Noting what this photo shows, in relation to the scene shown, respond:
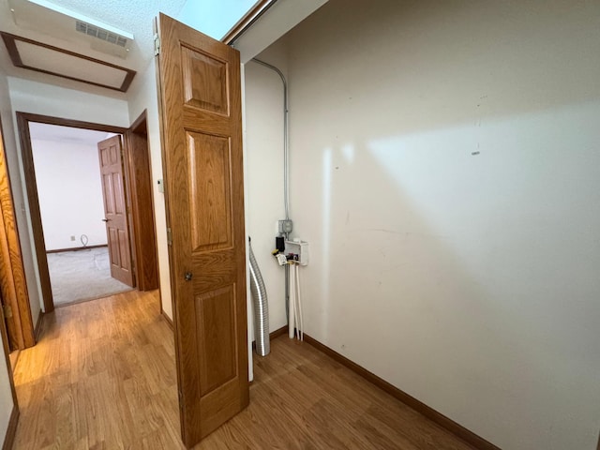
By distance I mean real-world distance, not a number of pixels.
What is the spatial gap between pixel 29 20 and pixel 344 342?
127 inches

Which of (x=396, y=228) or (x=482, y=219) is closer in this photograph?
(x=482, y=219)

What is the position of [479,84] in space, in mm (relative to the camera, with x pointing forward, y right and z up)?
(1129, 862, 673)

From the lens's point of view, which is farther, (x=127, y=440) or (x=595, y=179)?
(x=127, y=440)

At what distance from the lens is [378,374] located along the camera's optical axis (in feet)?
5.53

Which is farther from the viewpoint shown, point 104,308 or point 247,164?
point 104,308

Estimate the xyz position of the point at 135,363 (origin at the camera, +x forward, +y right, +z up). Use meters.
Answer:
(1.92, -1.35, -1.13)

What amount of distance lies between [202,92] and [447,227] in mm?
1460

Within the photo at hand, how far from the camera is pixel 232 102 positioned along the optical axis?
130 cm

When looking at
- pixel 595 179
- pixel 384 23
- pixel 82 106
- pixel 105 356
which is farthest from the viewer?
pixel 82 106

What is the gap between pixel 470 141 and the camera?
1.18 metres

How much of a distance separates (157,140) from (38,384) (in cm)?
207

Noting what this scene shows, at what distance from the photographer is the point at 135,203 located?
3.03m

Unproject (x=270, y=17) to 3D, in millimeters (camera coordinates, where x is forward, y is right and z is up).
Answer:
(1079, -136, 953)

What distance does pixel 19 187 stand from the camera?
233 centimetres

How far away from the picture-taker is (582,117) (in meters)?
0.92

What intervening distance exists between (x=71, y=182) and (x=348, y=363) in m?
7.17

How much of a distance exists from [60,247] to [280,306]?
6.40 m

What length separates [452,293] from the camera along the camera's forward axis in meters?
1.29

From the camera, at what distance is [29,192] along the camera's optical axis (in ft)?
8.21

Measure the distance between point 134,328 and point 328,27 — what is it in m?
3.23

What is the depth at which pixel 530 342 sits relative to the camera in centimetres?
109

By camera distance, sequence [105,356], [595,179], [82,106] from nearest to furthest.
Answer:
[595,179], [105,356], [82,106]
